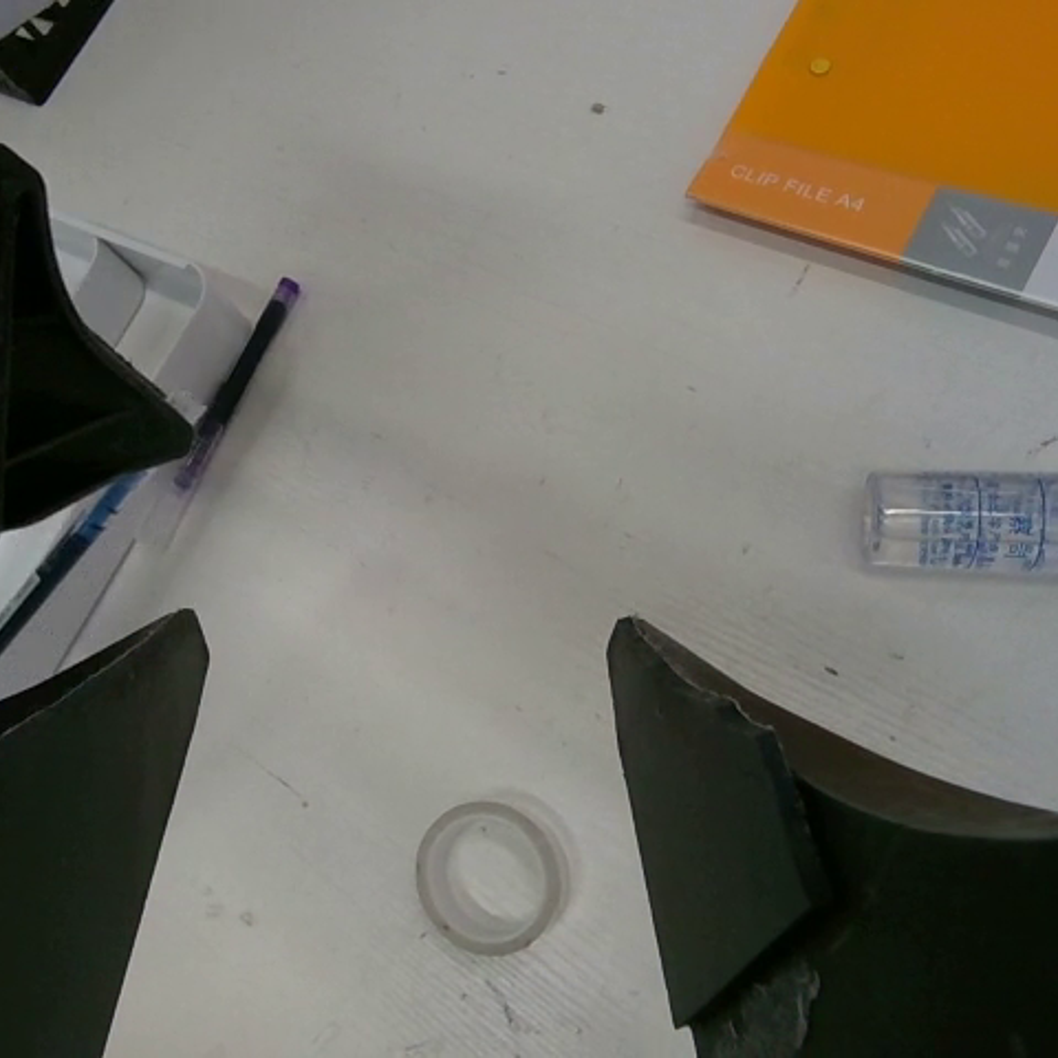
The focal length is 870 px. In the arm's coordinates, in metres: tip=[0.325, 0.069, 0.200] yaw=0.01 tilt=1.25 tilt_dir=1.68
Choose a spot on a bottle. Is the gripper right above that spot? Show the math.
Bottle: pixel (977, 523)
Where the gripper would land: (565, 751)
Gap right in the picture ≈ 0.139 m
Gap up in the picture ≈ 0.064 m
Picture right, in the arm's axes = (cos(yaw), sin(yaw)) = (cos(0.01), sin(0.01)) = (1.000, 0.010)
Picture up, in the arm's axes = (-sin(yaw), cos(yaw)) = (-0.010, 1.000)
Move = gap right × picture right + gap up × picture up = 0.139 × (1.000, 0.010) + 0.064 × (-0.010, 1.000) = (0.138, 0.065) m
Goal = tip + move = (0.325, 0.069) + (0.138, 0.065) = (0.463, 0.134) m
Distance to move = √(0.138² + 0.065²) = 0.153 m
Lined up (within 0.02 m)? 0.153 ≥ 0.02, so no
